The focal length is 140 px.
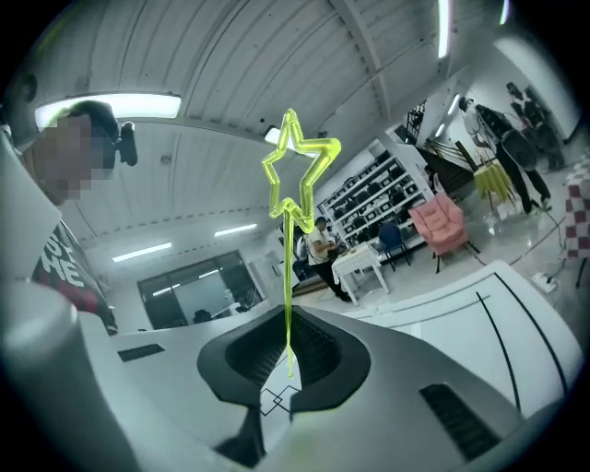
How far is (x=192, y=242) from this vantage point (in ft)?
11.31

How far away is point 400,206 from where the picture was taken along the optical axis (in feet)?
8.05

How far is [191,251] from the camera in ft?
13.00

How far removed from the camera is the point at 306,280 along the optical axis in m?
5.35

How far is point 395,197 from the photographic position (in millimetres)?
2378

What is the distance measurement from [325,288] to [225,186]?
3.50 meters

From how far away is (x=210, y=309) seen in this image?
3.68 meters

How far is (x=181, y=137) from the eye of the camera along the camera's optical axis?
115.5 centimetres

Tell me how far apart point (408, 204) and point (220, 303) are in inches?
224.92

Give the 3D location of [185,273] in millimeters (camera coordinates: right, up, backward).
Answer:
(-3414, -1165, -3727)

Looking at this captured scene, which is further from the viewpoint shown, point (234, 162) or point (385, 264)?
point (385, 264)

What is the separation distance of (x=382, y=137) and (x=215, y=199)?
3950 millimetres

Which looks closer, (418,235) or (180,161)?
(180,161)

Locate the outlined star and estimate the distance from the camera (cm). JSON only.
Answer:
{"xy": [298, 170], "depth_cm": 297.0}

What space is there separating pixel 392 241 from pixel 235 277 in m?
4.81

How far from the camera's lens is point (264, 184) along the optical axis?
2964 millimetres

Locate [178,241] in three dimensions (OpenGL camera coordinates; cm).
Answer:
(-291.4, -11.1, -296.2)

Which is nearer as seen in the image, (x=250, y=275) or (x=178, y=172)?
(x=178, y=172)
